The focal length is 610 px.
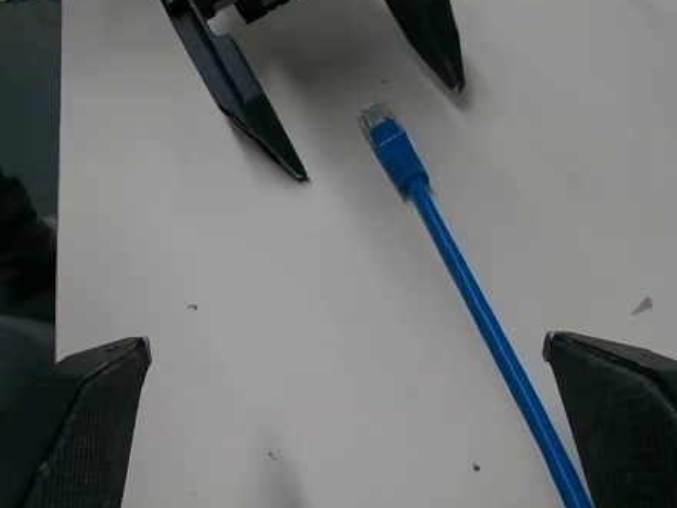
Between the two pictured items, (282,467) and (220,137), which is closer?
(282,467)

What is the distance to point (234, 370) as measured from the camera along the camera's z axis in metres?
0.174

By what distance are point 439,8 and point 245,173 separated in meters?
0.085

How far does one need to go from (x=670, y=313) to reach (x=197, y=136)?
16.8 centimetres

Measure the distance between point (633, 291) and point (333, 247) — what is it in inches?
3.40

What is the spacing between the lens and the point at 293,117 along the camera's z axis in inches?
9.08

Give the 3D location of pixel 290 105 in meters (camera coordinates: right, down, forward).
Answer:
(-0.019, -0.056, 0.235)

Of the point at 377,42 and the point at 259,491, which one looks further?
the point at 377,42

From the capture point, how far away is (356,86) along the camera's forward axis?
236 mm

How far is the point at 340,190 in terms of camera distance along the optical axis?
209mm

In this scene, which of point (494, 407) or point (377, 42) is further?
point (377, 42)

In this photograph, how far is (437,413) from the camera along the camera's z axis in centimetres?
15.9

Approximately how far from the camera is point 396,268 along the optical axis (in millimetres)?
187

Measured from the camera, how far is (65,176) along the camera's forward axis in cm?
23.2

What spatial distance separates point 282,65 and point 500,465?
17.3 cm

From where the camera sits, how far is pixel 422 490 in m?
0.148

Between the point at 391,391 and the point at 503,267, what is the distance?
5.1 centimetres

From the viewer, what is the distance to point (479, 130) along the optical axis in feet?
0.711

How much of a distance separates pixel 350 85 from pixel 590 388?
17.0cm

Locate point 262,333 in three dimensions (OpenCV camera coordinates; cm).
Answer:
(-2.3, 2.4, 18.0)

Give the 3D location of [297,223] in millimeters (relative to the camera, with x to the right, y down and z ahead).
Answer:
(-14, -9, 203)
